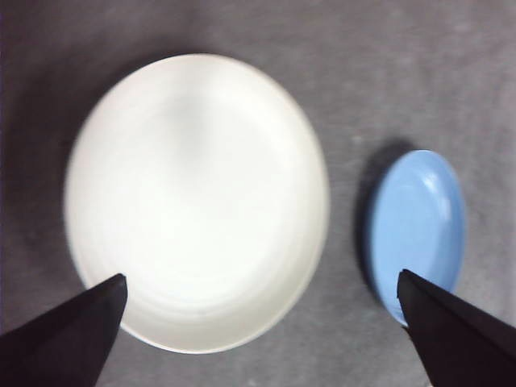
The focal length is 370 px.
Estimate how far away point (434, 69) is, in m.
0.48
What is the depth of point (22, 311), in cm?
20.3
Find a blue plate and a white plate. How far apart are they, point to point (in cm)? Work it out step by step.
Blue plate: pixel (416, 233), depth ≈ 44.0 cm
White plate: pixel (196, 197), depth ≈ 26.8 cm
Offset across the image ≈ 23.6 cm
Depth offset = 44.0 - 26.8 = 17.2 cm
Distance = √(offset across the image² + depth offset²) = √(23.6² + 17.2²) = 29.2 cm
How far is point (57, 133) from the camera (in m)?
0.21
